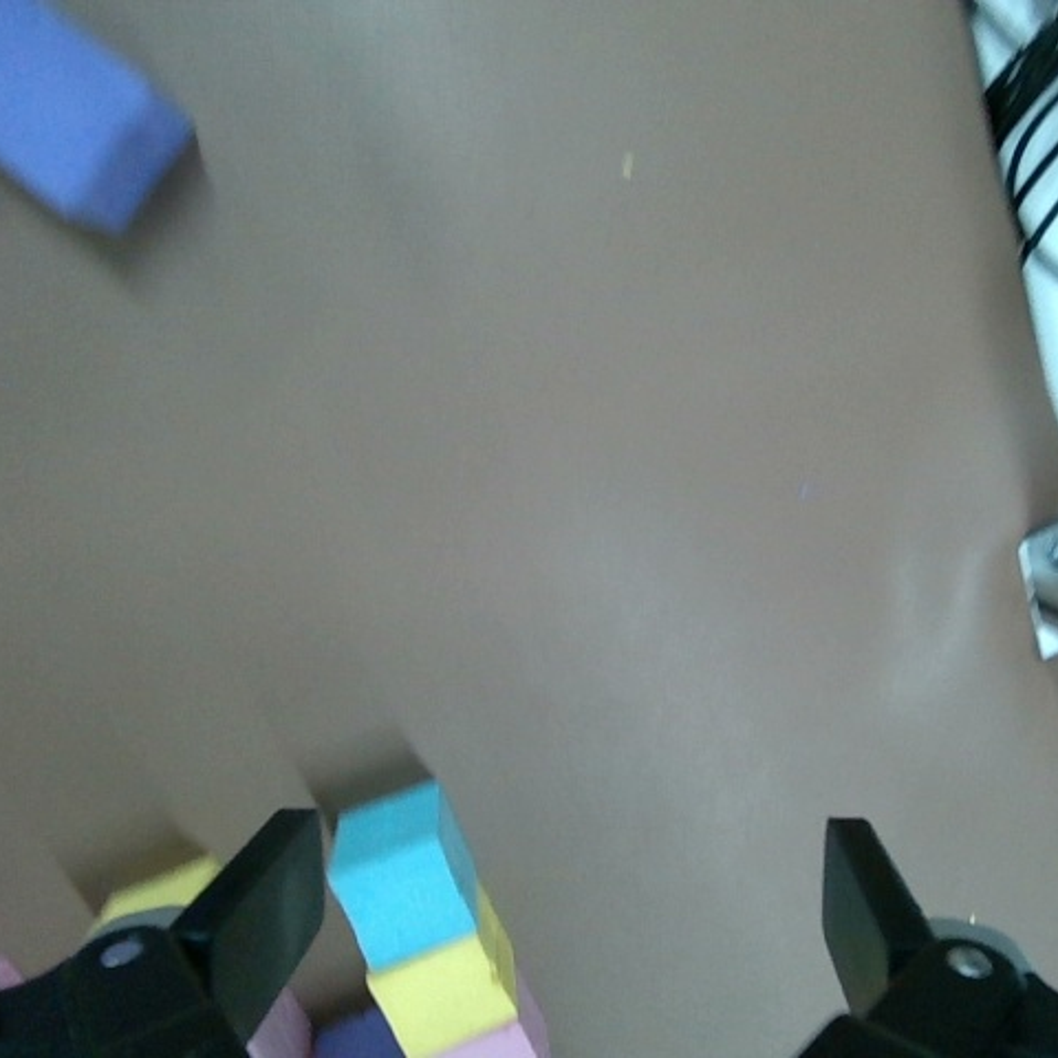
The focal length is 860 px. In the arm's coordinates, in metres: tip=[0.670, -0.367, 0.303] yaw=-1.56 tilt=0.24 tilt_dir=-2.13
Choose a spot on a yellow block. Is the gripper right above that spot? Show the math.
Yellow block: pixel (452, 992)
Going straight down, the gripper lands at: (494, 537)
Offset right in the image ≈ -0.037 m
Offset up in the image ≈ -0.223 m
Image right, in the arm's axes = (cos(yaw), sin(yaw)) = (cos(-1.56), sin(-1.56)) = (0.011, -1.000)
Image up, in the arm's axes = (-sin(yaw), cos(yaw)) = (1.000, 0.011)
Move = offset right × image right + offset up × image up = -0.037 × (0.011, -1.000) + (-0.223) × (1.000, 0.011) = (-0.223, 0.035) m
Target = tip + move = (0.670, -0.367) + (-0.223, 0.035) = (0.447, -0.332) m
Distance to move = √((-0.223)² + 0.035²) = 0.226 m
Lined up (within 0.02 m)? 0.226 ≥ 0.02, so no
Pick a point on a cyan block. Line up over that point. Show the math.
Cyan block: pixel (404, 880)
Going straight down, the gripper lands at: (494, 537)
Offset right in the image ≈ -0.057 m
Offset up in the image ≈ -0.157 m
Image right, in the arm's axes = (cos(yaw), sin(yaw)) = (cos(-1.56), sin(-1.56)) = (0.011, -1.000)
Image up, in the arm's axes = (-sin(yaw), cos(yaw)) = (1.000, 0.011)
Move = offset right × image right + offset up × image up = -0.057 × (0.011, -1.000) + (-0.157) × (1.000, 0.011) = (-0.158, 0.055) m
Target = tip + move = (0.670, -0.367) + (-0.158, 0.055) = (0.512, -0.312) m
Distance to move = √((-0.158)² + 0.055²) = 0.167 m
Lined up before the move (within 0.02 m)? 0.167 ≥ 0.02, so no
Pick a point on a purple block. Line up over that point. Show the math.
Purple block: pixel (27, 89)
Going straight down, the gripper lands at: (494, 537)
Offset right in the image ≈ -0.169 m
Offset up in the image ≈ 0.201 m
Image right, in the arm's axes = (cos(yaw), sin(yaw)) = (cos(-1.56), sin(-1.56)) = (0.011, -1.000)
Image up, in the arm's axes = (-sin(yaw), cos(yaw)) = (1.000, 0.011)
Move = offset right × image right + offset up × image up = -0.169 × (0.011, -1.000) + 0.201 × (1.000, 0.011) = (0.199, 0.171) m
Target = tip + move = (0.670, -0.367) + (0.199, 0.171) = (0.869, -0.196) m
Distance to move = √(0.199² + 0.171²) = 0.262 m
Lined up before the move (within 0.02 m)? 0.262 ≥ 0.02, so no
